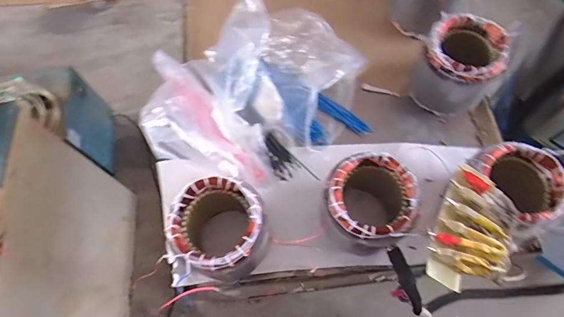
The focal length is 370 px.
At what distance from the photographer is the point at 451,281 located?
52.4 cm

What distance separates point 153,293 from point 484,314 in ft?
4.36

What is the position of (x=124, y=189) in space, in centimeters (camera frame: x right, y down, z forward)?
(-63.1, 12.7, 151.3)

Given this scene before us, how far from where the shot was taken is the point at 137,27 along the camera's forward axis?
226.2cm

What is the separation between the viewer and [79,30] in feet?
7.54

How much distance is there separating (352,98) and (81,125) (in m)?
1.15

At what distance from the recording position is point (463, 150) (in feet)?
2.55

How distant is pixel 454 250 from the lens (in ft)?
1.65

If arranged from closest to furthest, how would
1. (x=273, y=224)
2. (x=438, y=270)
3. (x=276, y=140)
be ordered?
1. (x=438, y=270)
2. (x=273, y=224)
3. (x=276, y=140)

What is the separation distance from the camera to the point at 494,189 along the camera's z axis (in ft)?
1.75

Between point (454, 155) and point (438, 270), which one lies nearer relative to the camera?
point (438, 270)

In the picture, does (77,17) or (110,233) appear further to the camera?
(77,17)

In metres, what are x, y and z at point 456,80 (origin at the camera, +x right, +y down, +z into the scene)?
(0.337, -0.150, 0.707)

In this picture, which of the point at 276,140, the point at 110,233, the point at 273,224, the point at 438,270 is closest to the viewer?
the point at 438,270

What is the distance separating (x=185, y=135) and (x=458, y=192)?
40.4 cm

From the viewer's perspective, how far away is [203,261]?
54.6cm

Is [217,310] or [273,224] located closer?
[273,224]

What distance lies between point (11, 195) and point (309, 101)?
2.331ft

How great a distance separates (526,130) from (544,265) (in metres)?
0.72

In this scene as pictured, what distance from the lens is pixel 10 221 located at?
857mm

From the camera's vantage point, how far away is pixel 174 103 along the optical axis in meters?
0.55

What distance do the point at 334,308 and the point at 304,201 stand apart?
0.89 metres

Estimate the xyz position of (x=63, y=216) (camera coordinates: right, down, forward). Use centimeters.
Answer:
(-63.0, 16.8, 109.3)
